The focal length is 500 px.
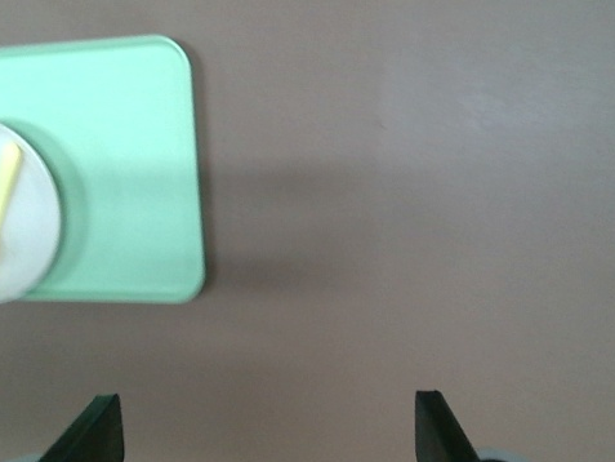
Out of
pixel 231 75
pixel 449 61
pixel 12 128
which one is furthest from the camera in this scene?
pixel 12 128

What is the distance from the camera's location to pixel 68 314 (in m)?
0.554

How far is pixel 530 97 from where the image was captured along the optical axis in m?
0.435

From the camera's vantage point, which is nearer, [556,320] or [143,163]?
[556,320]

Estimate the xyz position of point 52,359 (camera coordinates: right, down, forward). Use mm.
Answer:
(-293, 147, 569)

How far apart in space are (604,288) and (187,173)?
16.02 inches

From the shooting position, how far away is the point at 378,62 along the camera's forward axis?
1.482 ft

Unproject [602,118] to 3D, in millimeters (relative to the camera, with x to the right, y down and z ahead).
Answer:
(255, -98, 428)

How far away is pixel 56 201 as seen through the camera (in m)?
0.525

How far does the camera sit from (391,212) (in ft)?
1.555

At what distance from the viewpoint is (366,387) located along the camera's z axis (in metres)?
0.509

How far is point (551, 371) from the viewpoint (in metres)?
0.475

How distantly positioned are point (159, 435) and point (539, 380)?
16.00 inches

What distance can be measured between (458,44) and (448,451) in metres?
0.400

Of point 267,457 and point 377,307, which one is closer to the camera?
point 377,307

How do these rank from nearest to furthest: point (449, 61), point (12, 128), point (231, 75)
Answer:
point (449, 61) < point (231, 75) < point (12, 128)

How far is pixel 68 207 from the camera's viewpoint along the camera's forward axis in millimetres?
529

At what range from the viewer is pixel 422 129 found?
45.6 cm

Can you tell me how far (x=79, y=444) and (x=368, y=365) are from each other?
1.345ft

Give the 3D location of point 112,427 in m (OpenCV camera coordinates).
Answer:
(-0.056, 0.056, 0.143)

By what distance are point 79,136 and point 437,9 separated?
0.373m

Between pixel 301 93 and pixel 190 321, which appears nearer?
pixel 301 93

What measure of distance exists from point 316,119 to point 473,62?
0.489 ft
